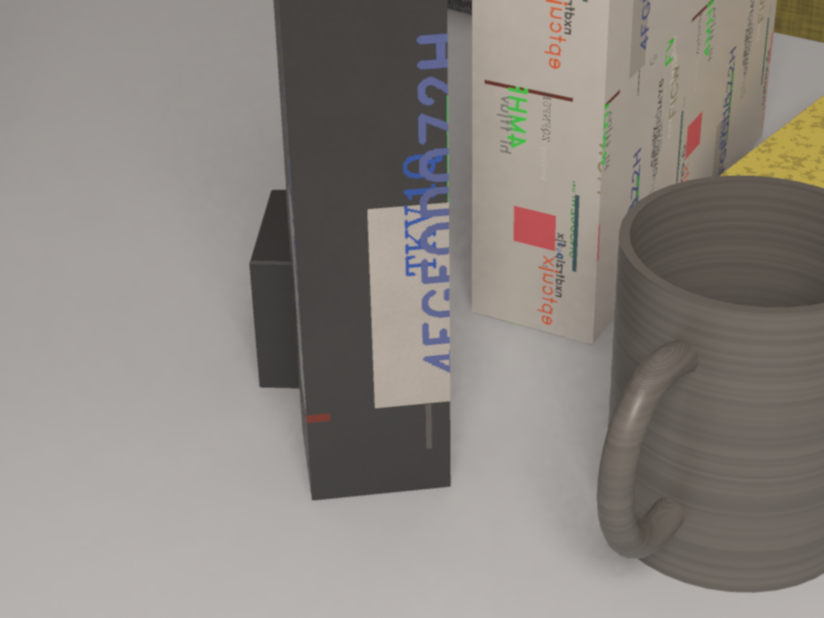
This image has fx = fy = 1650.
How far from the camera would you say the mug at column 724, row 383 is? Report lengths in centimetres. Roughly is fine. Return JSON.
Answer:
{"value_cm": 45}
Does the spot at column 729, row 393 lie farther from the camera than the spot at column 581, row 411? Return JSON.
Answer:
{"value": false}
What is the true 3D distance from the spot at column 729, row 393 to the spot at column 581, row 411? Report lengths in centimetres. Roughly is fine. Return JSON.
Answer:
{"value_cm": 12}
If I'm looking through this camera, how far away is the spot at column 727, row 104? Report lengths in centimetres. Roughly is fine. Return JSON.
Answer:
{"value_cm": 68}
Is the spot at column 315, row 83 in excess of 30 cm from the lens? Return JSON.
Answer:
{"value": true}
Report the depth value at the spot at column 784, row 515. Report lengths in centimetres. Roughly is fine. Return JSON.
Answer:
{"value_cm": 47}
